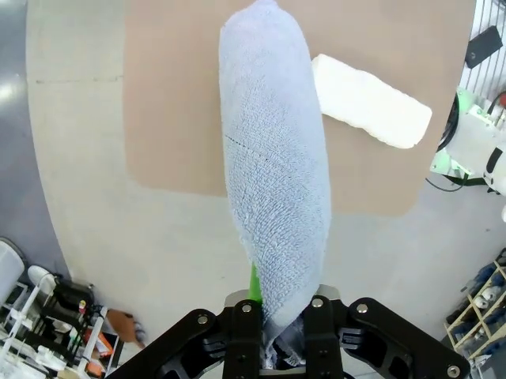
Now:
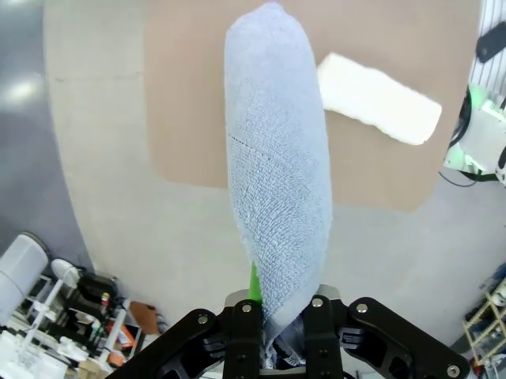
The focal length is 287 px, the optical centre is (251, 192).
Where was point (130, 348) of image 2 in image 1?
[108, 357]
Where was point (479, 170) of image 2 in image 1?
[465, 175]
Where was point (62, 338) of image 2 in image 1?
[39, 347]
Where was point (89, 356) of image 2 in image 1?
[67, 365]
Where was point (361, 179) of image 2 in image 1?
[348, 184]
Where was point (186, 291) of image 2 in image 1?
[165, 299]
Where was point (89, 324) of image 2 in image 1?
[67, 333]
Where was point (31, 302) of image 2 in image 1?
[8, 310]
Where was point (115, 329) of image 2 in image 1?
[92, 338]
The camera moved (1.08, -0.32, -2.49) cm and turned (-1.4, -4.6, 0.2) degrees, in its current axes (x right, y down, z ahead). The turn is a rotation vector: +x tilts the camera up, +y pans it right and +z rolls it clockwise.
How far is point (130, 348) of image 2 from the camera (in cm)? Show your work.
Same point in image 1: (108, 357)
Lens distortion: too large to triangulate
Depth ≈ 237.1 cm
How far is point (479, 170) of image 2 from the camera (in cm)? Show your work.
Same point in image 1: (465, 175)
Lens distortion: too large to triangulate
Depth ≈ 61.0 cm
